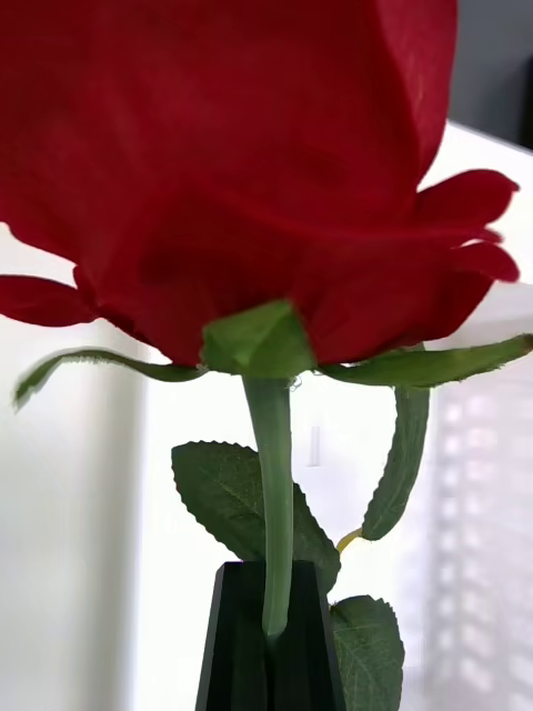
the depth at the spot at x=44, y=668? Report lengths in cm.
24.9 cm.
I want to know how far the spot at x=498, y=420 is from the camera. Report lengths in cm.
31.3 cm.
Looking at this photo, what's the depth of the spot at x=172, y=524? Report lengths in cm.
27.5 cm.
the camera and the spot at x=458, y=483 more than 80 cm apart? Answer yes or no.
No.
